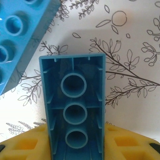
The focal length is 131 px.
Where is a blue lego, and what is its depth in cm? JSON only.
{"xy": [73, 100], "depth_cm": 7.5}
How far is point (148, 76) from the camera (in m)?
0.09
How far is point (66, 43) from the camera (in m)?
0.08
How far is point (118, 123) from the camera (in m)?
0.10
